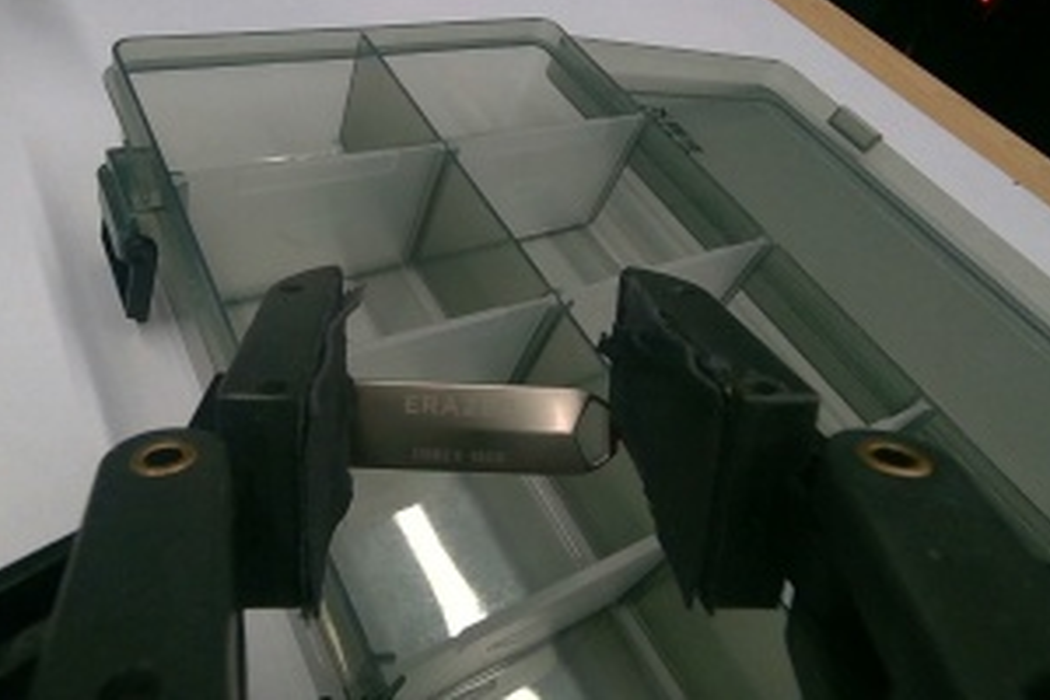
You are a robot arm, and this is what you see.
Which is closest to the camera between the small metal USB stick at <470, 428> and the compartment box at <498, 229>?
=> small metal USB stick
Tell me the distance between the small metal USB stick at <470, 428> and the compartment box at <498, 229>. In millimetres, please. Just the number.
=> 81
